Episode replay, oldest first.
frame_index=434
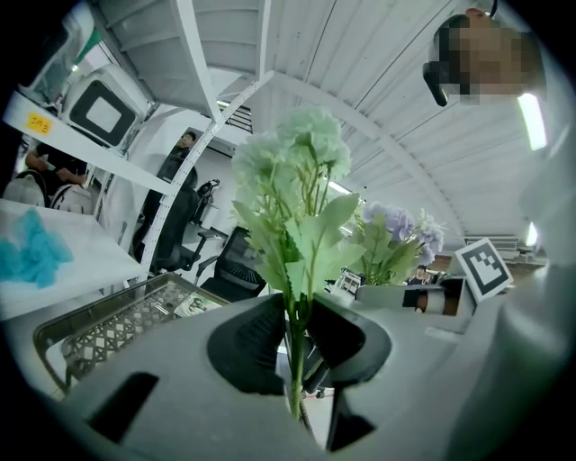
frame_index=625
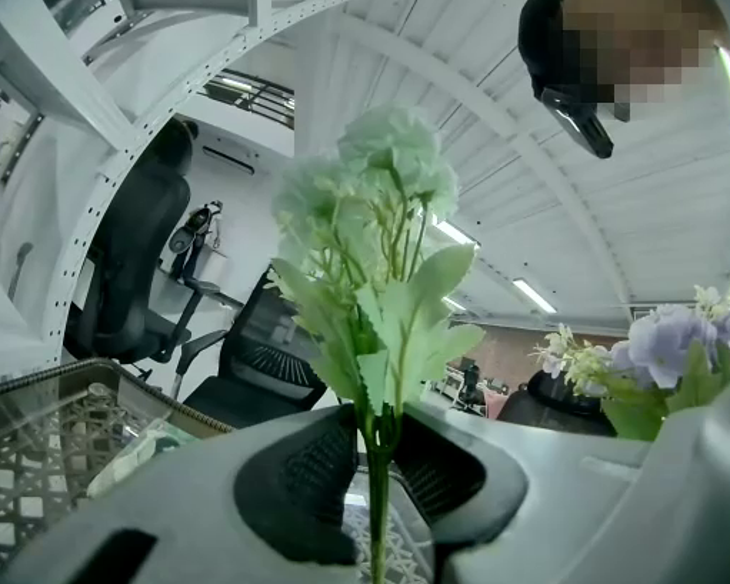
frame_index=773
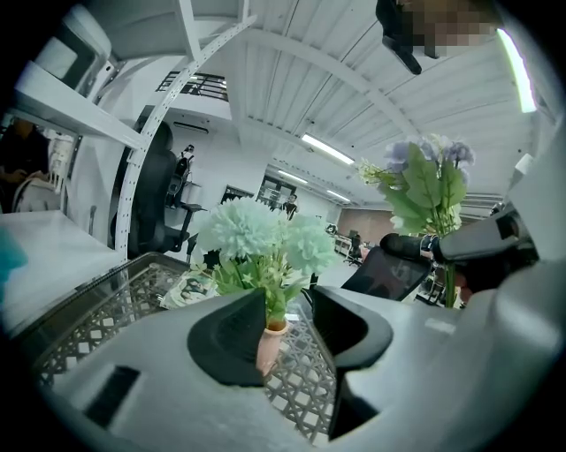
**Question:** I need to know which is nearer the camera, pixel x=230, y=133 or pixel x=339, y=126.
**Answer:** Pixel x=339, y=126.

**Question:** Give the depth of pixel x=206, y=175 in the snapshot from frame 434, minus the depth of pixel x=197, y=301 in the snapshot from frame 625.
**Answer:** 278.5 cm.

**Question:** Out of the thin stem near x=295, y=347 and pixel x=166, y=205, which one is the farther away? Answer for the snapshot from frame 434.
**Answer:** Pixel x=166, y=205.

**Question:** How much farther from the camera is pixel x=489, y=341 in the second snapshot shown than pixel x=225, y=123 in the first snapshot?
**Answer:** 156.3 cm.

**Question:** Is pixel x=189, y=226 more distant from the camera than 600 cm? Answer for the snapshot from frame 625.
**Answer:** No.

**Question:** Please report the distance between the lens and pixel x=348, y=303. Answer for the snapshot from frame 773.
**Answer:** 6.3 cm.

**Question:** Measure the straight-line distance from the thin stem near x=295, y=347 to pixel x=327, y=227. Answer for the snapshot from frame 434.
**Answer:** 10.1 cm.

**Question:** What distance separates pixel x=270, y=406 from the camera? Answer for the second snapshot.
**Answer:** 78.2 cm.

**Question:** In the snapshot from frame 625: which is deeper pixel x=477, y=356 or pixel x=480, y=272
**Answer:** Pixel x=477, y=356.

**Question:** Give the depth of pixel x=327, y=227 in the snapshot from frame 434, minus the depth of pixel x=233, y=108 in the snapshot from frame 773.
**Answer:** -193.9 cm.

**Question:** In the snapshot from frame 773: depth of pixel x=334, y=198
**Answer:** 489.4 cm.

